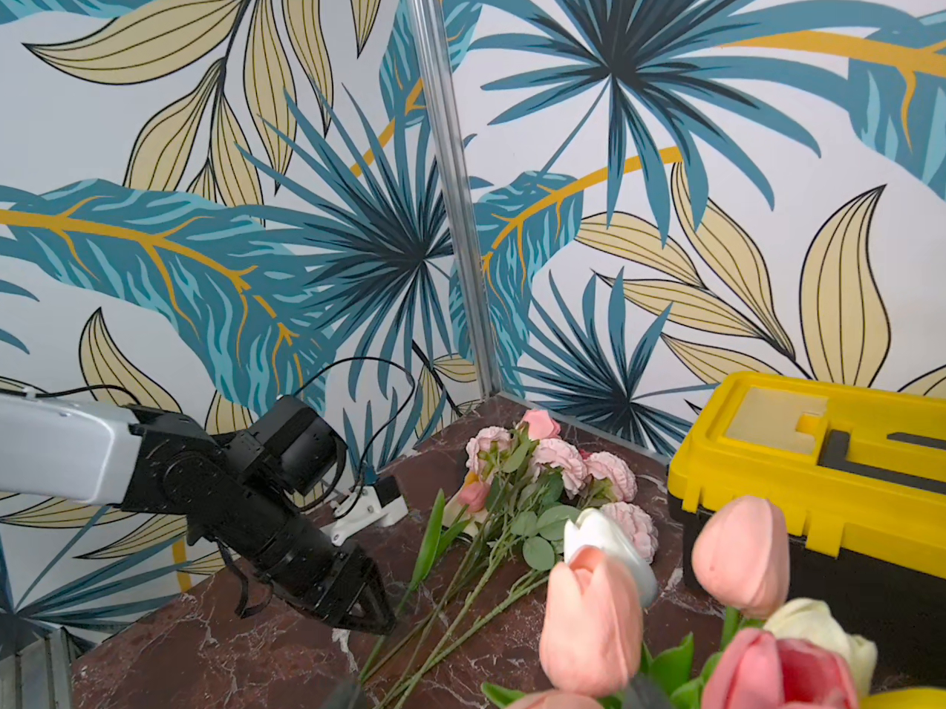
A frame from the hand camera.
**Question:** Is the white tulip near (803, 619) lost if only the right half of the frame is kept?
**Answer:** No

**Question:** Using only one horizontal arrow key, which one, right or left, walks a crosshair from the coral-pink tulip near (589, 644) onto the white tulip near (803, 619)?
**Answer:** Right

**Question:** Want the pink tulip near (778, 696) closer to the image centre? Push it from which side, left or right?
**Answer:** Right

